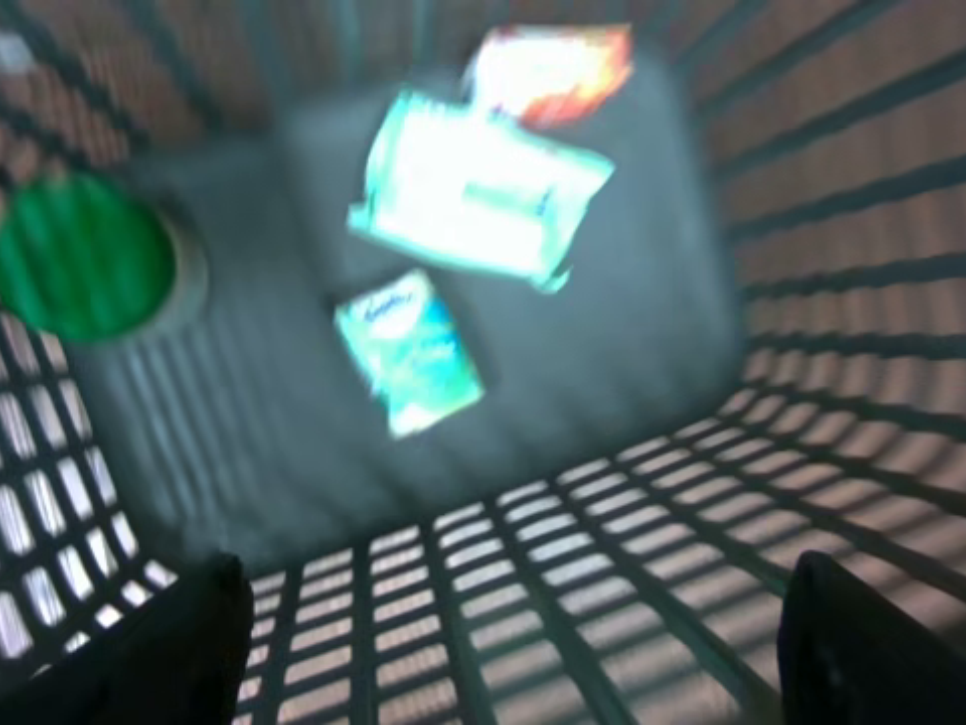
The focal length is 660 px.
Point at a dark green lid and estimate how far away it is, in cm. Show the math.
Position in the image: (81, 244)
Edges: (45, 330), (121, 190)
Apparent size = √((121 - 45)² + (330 - 190)²) = 159 px
Real size ≈ 6.5 cm
Depth = focal length · real size / apparent size = 660 · 6.5 / 159 = 27.0 cm
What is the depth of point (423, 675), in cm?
22.8
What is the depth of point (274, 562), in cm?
35.9
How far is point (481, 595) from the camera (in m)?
0.27
